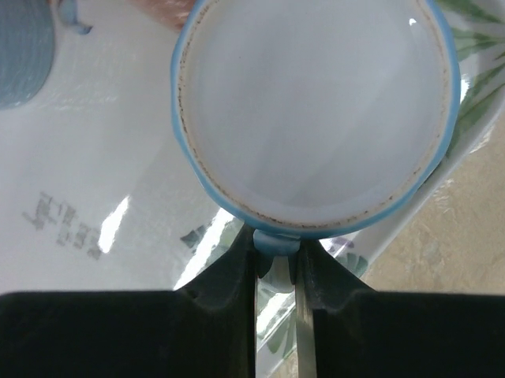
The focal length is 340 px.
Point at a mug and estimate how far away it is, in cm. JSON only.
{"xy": [312, 110], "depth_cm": 9.6}
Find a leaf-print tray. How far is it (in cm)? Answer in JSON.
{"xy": [60, 157], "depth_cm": 20.5}
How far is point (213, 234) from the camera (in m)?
0.208
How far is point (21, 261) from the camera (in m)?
0.234
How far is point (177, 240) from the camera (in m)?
0.212
